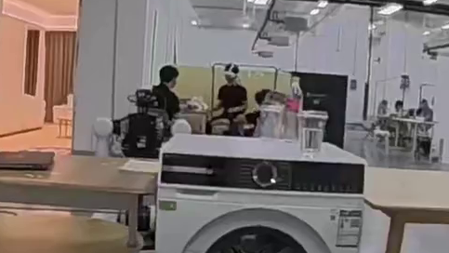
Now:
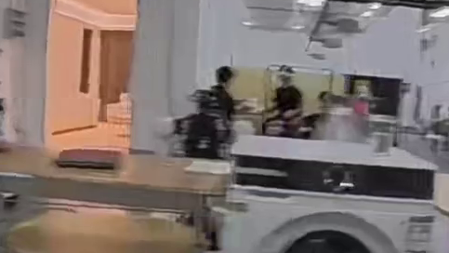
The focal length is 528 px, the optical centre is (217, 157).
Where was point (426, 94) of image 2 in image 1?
[373, 90]
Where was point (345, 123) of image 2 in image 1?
[279, 119]
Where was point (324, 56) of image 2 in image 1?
[271, 54]
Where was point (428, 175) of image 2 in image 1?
[358, 169]
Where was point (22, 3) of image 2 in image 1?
out of view
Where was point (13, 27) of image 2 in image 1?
out of view
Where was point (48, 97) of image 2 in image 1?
out of view
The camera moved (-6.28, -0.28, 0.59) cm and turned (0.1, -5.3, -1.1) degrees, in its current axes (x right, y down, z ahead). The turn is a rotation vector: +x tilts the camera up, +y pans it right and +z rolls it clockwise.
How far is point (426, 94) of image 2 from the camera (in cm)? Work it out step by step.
Match in image 1: (373, 90)
Lens distortion: too large to triangulate
Depth ≈ 758.6 cm
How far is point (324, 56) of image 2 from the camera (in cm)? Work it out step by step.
Match in image 1: (271, 54)
Lens distortion: small
Corrected for the turn = (271, 54) rotated by (-0.1, 5.3, 1.1) degrees = (323, 55)
Parallax in x = 323 − 324 = -1 px, too small to triangulate
Depth ≈ 791.6 cm
